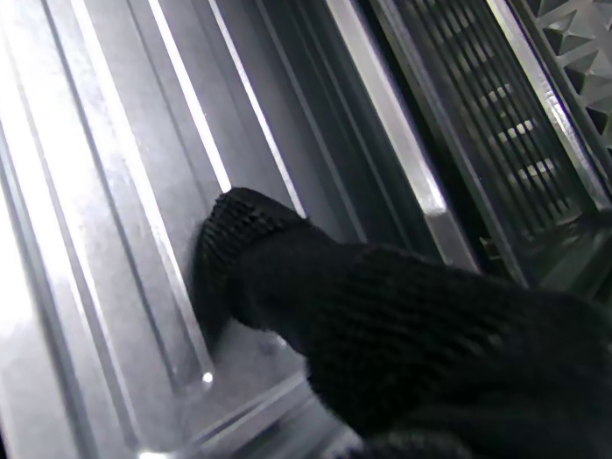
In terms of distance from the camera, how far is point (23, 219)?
0.287ft

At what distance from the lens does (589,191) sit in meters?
0.236

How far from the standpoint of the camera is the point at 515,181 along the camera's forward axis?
0.247m

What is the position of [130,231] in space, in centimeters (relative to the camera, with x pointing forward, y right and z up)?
(10.7, -4.1, -0.1)

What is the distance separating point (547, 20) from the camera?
23.5 centimetres

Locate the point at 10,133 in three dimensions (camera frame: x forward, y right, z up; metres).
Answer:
(0.089, -0.060, 0.020)

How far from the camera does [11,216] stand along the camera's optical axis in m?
0.086

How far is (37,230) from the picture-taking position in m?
0.088

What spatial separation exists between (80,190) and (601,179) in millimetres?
226

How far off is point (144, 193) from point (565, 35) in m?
0.213

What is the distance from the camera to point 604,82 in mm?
229

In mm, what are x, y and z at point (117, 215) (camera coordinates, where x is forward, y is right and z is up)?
(106, -44, 3)

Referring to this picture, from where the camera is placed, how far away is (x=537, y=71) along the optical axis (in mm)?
239

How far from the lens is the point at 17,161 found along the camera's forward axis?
0.089 m
